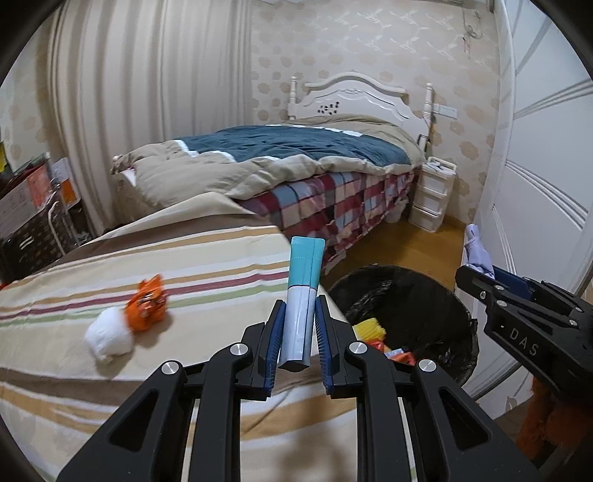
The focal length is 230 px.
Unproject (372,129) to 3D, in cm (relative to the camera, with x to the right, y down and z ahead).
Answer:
(58.7, -94.6, 154.7)

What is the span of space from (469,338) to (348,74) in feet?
7.837

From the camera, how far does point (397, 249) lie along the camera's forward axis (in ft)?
4.787

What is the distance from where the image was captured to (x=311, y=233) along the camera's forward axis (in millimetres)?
728

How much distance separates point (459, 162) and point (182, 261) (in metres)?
2.169

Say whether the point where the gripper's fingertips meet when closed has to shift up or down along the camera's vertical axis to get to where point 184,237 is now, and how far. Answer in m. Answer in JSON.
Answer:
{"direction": "up", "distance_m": 0.054}

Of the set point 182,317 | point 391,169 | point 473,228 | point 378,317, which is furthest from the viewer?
point 391,169

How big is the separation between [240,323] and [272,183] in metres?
0.412

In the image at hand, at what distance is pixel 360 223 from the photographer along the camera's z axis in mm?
1041

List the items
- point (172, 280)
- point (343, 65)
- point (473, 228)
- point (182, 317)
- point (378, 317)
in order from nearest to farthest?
1. point (473, 228)
2. point (182, 317)
3. point (172, 280)
4. point (378, 317)
5. point (343, 65)

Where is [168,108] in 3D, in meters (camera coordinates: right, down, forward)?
(-1.107, -1.208, 1.440)

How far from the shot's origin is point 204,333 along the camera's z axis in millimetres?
206

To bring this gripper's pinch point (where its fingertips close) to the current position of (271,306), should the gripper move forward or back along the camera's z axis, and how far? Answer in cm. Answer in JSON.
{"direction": "forward", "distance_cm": 11.0}

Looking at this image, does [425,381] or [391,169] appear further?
[391,169]

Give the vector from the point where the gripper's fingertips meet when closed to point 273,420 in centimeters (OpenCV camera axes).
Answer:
(-1.9, 9.9, 1.0)

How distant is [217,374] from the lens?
6.1cm

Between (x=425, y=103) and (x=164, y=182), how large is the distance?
2057 millimetres

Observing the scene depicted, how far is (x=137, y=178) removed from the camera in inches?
24.57

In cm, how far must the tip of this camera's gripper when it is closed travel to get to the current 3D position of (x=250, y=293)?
13.7

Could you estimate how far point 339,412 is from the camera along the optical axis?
145 mm

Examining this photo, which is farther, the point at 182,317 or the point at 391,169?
the point at 391,169

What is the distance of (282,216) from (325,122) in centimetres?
173.9

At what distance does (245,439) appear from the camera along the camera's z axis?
12.5cm

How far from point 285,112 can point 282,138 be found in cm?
156.8

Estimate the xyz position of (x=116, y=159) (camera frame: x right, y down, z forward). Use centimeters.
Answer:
(-129.7, -64.5, 114.7)

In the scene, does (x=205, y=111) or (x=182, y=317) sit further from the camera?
(x=205, y=111)

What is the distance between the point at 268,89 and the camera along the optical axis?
7.320 ft
